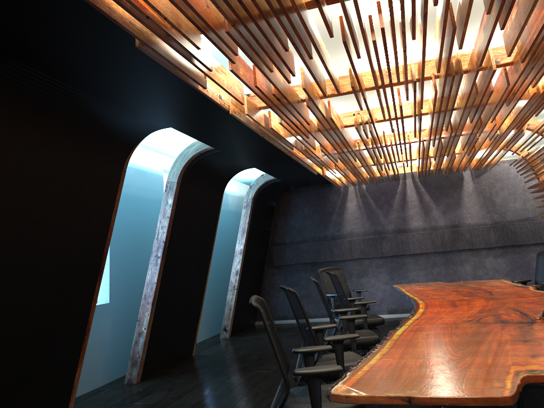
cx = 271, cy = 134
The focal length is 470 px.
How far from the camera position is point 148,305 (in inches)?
255

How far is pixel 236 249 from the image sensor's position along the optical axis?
9701 mm

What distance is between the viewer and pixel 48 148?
437 centimetres

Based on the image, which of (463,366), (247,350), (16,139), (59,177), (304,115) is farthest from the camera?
(247,350)

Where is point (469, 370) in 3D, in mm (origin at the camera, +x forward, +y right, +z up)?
(2428, 1031, -1229)

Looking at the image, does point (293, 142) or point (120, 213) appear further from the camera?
point (120, 213)

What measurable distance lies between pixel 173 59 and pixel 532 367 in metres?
2.89

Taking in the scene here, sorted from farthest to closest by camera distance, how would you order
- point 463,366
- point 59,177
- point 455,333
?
point 59,177 → point 455,333 → point 463,366

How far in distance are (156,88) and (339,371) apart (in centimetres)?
275

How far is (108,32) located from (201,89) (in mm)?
1051

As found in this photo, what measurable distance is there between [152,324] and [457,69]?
518cm

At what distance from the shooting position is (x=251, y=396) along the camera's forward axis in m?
5.21

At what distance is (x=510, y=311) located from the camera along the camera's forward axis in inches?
167

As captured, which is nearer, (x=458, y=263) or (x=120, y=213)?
(x=120, y=213)

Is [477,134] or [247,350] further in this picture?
[247,350]

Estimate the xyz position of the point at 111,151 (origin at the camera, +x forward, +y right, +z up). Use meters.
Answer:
(5.18, -1.79, -0.19)

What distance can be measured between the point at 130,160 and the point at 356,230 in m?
5.48

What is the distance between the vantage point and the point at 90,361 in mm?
6167

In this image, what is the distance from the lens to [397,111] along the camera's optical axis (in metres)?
6.07

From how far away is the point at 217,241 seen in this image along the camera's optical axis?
1075cm

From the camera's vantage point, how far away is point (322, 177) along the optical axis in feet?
32.5

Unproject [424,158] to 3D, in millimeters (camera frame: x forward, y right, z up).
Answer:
(8085, 2641, -415)

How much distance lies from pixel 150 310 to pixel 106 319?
71 centimetres
